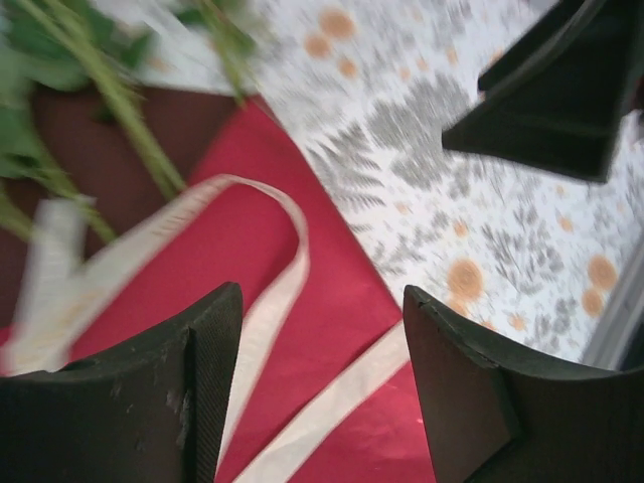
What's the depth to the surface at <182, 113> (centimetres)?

35.3 centimetres.

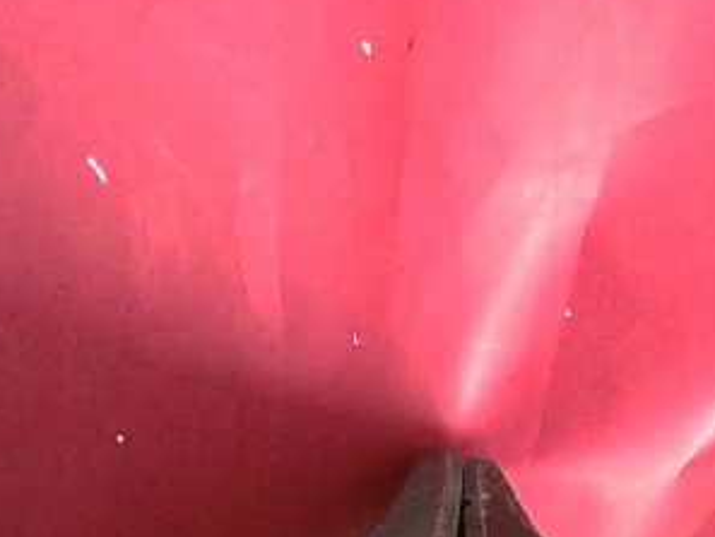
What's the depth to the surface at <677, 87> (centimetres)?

14.4 centimetres.

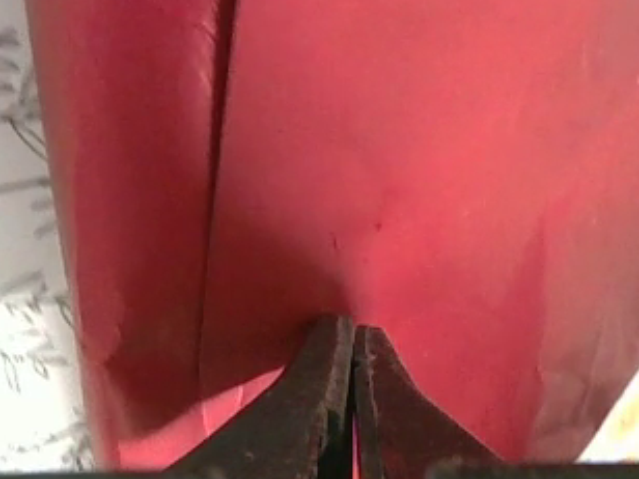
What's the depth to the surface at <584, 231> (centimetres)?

18.1 centimetres.

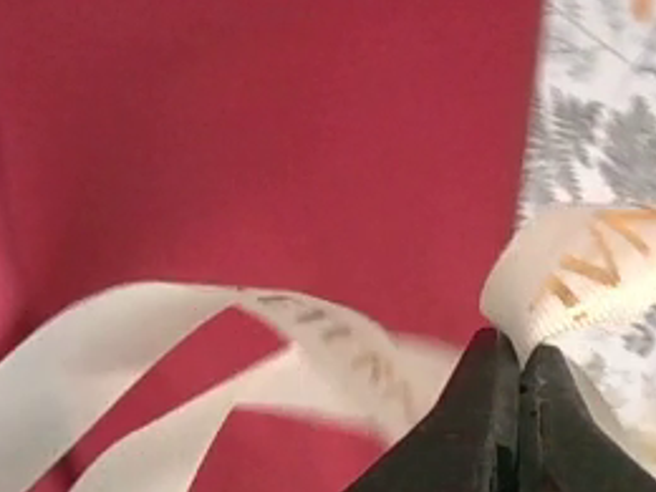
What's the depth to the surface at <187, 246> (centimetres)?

26.3 centimetres.

